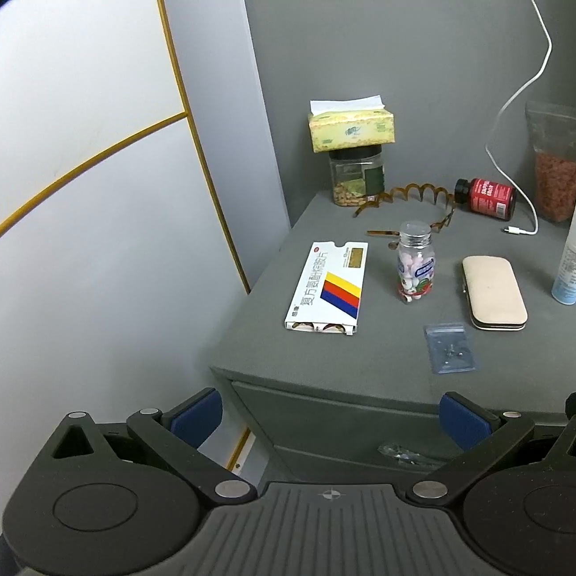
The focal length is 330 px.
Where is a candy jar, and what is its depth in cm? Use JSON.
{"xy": [414, 253], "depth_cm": 30.3}
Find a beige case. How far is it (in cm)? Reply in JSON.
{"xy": [496, 302], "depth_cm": 30.5}
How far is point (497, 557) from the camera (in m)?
0.038
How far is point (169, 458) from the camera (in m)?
0.067
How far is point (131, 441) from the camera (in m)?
0.078
